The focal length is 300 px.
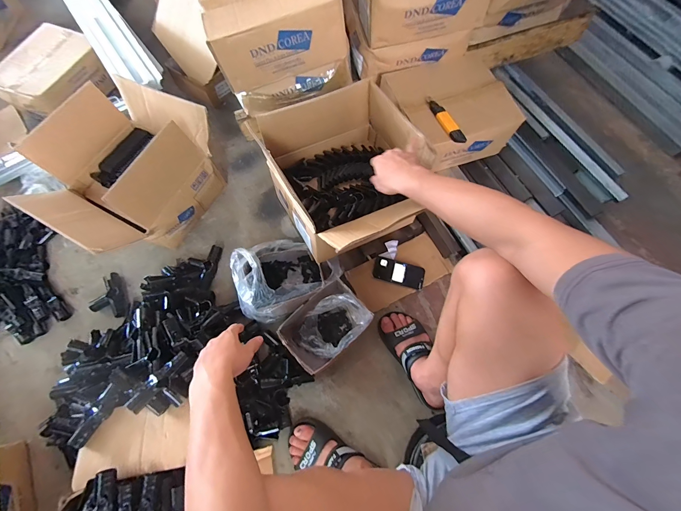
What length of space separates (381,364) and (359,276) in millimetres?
244

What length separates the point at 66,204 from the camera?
0.80 metres

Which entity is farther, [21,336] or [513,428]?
[21,336]

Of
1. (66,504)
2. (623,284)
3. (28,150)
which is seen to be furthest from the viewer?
(28,150)

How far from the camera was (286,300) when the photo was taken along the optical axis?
0.75 m

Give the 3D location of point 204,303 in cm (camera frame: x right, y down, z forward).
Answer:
(-35.1, 12.3, 76.5)

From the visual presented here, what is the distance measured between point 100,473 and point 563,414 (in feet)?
2.64

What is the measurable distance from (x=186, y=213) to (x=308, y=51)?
1.824 feet

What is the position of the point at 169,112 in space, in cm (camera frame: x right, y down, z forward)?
(-49.0, -41.1, 85.2)

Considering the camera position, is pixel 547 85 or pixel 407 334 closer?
pixel 407 334

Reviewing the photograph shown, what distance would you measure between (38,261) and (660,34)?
2422 mm

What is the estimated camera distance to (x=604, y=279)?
0.27 m

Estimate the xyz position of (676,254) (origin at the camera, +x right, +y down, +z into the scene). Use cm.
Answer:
(97.0, -0.3, 86.0)

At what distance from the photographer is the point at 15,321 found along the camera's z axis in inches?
31.99

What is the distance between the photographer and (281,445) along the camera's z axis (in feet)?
2.34

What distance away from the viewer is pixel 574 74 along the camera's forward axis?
1.14 meters

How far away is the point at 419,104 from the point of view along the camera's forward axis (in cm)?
81.3

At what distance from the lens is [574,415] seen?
1.447 feet

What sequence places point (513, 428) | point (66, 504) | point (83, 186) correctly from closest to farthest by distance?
point (513, 428)
point (66, 504)
point (83, 186)

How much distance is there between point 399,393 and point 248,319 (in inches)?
17.09

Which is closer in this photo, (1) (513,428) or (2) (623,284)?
(2) (623,284)

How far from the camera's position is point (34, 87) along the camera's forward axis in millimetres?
1011

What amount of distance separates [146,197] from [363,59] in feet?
2.30
